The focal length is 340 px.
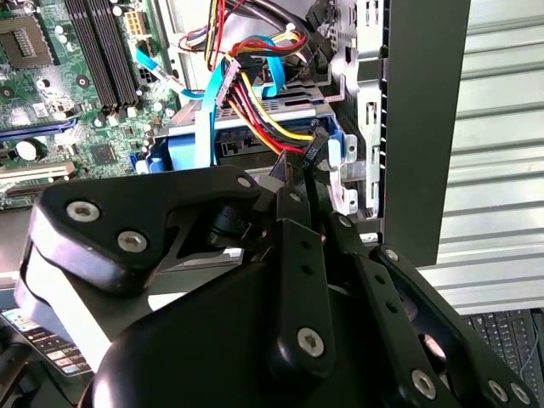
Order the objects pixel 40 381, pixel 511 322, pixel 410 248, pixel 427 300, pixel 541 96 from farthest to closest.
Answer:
pixel 40 381 → pixel 511 322 → pixel 541 96 → pixel 410 248 → pixel 427 300

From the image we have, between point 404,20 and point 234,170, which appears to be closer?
point 234,170

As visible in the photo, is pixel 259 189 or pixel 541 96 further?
pixel 541 96

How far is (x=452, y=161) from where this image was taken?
1.235ft

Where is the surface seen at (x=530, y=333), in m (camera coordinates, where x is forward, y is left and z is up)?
(0.617, -0.483, -0.243)

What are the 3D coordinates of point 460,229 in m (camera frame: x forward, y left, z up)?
(0.421, -0.239, -0.034)

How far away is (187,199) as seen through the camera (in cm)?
9.3

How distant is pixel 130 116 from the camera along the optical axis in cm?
30.7

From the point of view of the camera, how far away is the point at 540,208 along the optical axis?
40.8cm

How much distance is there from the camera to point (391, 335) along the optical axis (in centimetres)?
7.6

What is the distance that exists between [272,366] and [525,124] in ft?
1.366

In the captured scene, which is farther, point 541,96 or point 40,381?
point 40,381

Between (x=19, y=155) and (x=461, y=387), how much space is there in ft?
1.382

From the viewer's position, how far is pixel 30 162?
0.354 metres

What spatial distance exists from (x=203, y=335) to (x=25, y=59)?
0.356 metres

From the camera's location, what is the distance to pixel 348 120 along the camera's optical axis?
0.204 meters

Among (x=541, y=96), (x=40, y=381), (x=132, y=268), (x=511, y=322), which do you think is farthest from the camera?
(x=40, y=381)

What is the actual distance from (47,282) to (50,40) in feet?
1.044

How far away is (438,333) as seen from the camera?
3.89 inches

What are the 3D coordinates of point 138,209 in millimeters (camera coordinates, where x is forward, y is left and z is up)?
(80, 32, -2)

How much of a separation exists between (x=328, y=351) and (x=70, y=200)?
0.062 m

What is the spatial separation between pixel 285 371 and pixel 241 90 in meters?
0.138

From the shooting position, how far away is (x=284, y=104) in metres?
0.228
